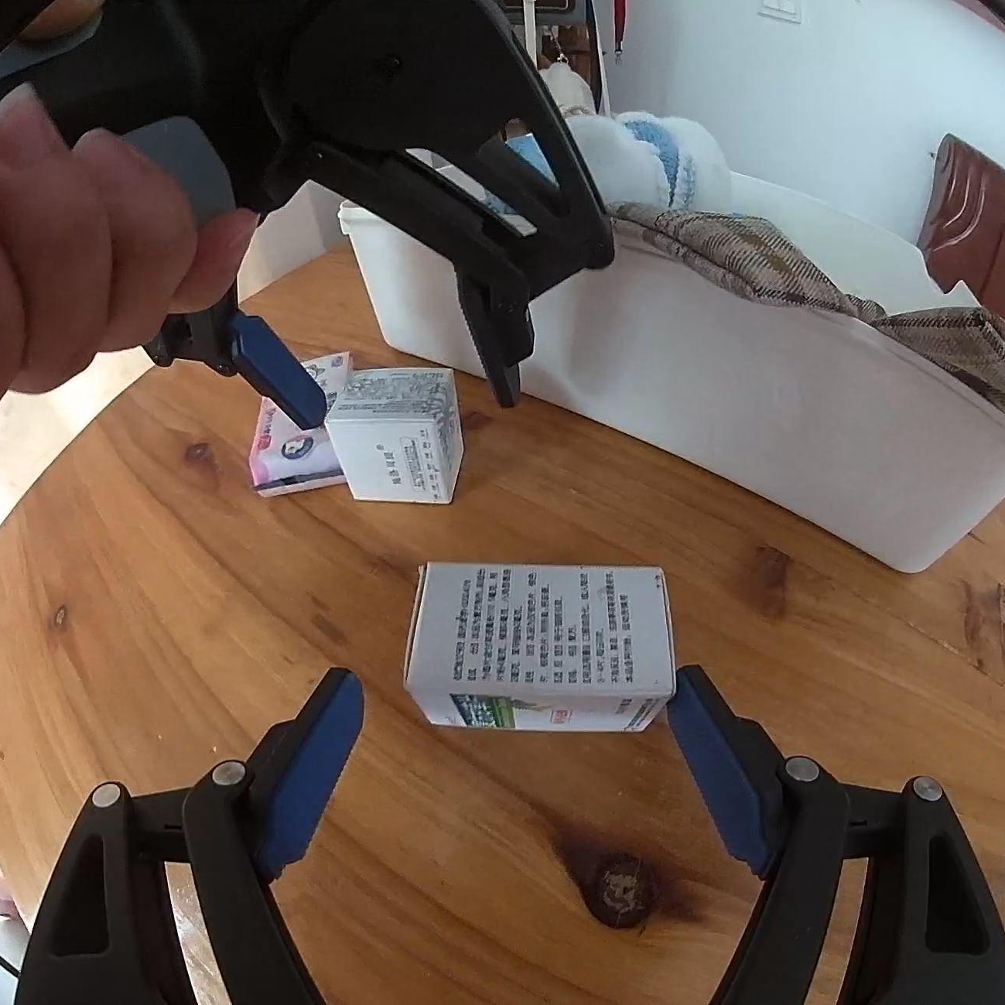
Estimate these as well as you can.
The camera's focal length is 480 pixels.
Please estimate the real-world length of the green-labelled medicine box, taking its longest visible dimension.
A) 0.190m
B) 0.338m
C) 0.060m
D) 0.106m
C
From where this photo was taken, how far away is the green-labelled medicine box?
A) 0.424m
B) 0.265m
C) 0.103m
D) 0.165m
C
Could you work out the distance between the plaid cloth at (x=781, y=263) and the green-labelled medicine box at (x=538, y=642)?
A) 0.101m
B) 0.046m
A
